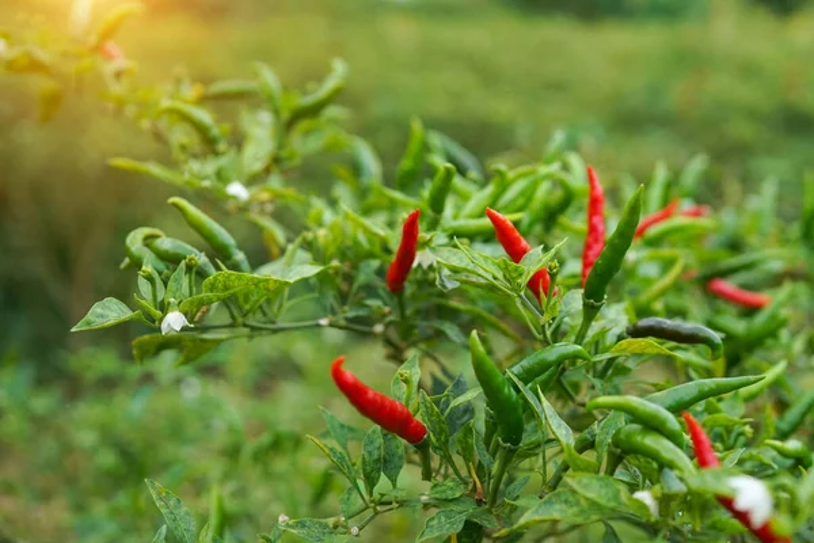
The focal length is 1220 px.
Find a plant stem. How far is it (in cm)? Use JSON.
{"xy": [499, 473], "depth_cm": 52.9}
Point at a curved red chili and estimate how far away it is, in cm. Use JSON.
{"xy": [593, 223], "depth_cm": 61.5}
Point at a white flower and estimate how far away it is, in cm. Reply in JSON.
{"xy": [752, 498], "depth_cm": 44.6}
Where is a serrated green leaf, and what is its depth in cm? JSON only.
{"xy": [372, 458], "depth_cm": 55.2}
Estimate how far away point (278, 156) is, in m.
0.76
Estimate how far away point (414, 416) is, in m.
0.55
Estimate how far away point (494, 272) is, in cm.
53.6
